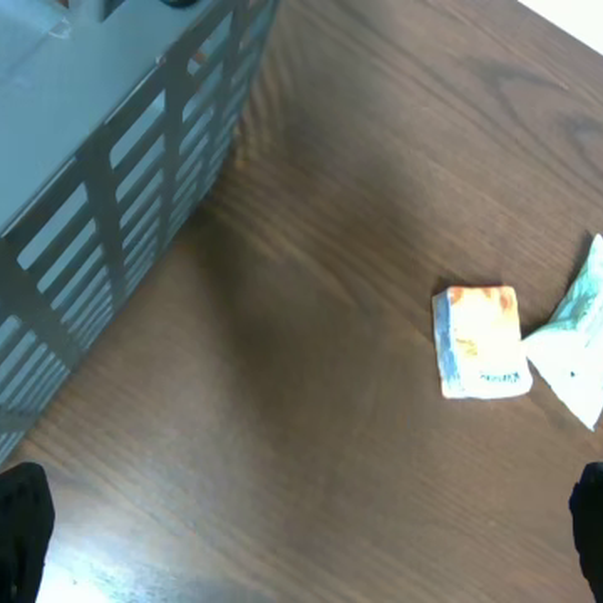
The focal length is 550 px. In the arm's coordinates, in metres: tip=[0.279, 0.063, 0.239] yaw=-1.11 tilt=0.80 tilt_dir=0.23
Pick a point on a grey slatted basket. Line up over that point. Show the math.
Grey slatted basket: pixel (163, 133)
Where the gripper would land: (205, 484)
Offset right in the image ~ -0.034 m
Offset up in the image ~ 0.111 m
Image right, in the arm's axes = (cos(yaw), sin(yaw)) = (cos(-1.11), sin(-1.11)) = (0.445, -0.896)
Image up, in the arm's axes = (-sin(yaw), cos(yaw)) = (0.896, 0.445)
Move = offset right * image right + offset up * image up = -0.034 * (0.445, -0.896) + 0.111 * (0.896, 0.445) = (0.084, 0.080) m
New position = tip + move = (0.279, 0.063) + (0.084, 0.080) = (0.363, 0.143) m
Length of the move = sqrt(0.084**2 + 0.080**2) = 0.116 m
Lined up to begin with (within 0.02 m)? 0.116 >= 0.02, so no
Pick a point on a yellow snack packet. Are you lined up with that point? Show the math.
Yellow snack packet: pixel (483, 369)
Where the gripper would land: (205, 484)
Offset right in the image ~ 0.176 m
Offset up in the image ~ 0.075 m
Image right, in the arm's axes = (cos(yaw), sin(yaw)) = (cos(-1.11), sin(-1.11)) = (0.445, -0.896)
Image up, in the arm's axes = (-sin(yaw), cos(yaw)) = (0.896, 0.445)
Move = offset right * image right + offset up * image up = 0.176 * (0.445, -0.896) + 0.075 * (0.896, 0.445) = (0.146, -0.124) m
New position = tip + move = (0.279, 0.063) + (0.146, -0.124) = (0.425, -0.061) m
Length of the move = sqrt(0.146**2 + (-0.124)**2) = 0.192 m
Lined up (within 0.02 m)? 0.192 >= 0.02, so no
